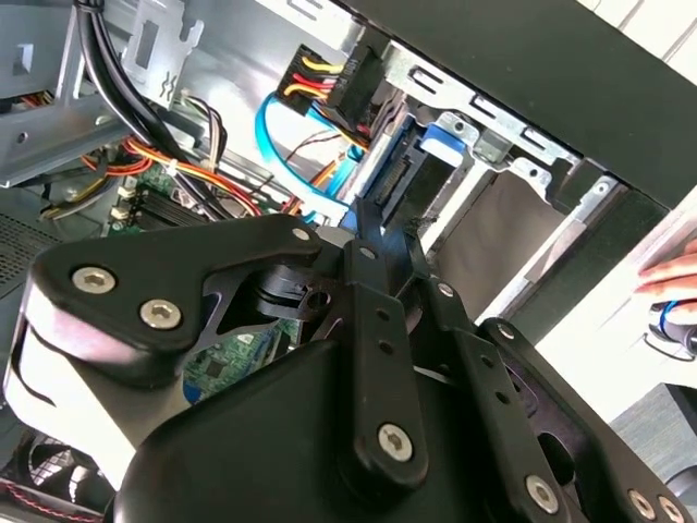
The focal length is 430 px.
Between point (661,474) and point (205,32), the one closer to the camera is point (205,32).
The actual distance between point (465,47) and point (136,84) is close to 21.1 cm.
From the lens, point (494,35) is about 13.6 cm away.
